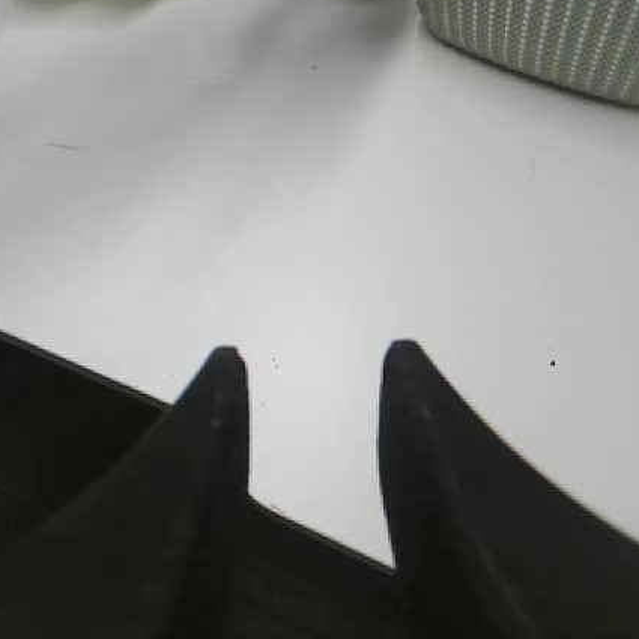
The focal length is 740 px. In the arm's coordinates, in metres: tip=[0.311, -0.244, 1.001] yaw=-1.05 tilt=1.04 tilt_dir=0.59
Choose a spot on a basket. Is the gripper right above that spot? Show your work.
Basket: at (614, 8)
Spot straight below the gripper: (372, 623)
Gap right in the picture ≈ 0.144 m
Gap up in the picture ≈ 0.267 m
Picture right, in the arm's axes = (cos(yaw), sin(yaw)) = (cos(-1.05), sin(-1.05)) = (0.498, -0.867)
Picture up, in the arm's axes = (-sin(yaw), cos(yaw)) = (0.867, 0.498)
Move = gap right · picture right + gap up · picture up = 0.144 · (0.498, -0.867) + 0.267 · (0.867, 0.498) = (0.303, 0.008) m
Goal = tip + move = (0.311, -0.244) + (0.303, 0.008) = (0.614, -0.236) m
Distance to move = √(0.303² + 0.008²) = 0.303 m
Lined up (within 0.02 m)? 0.303 ≥ 0.02, so no
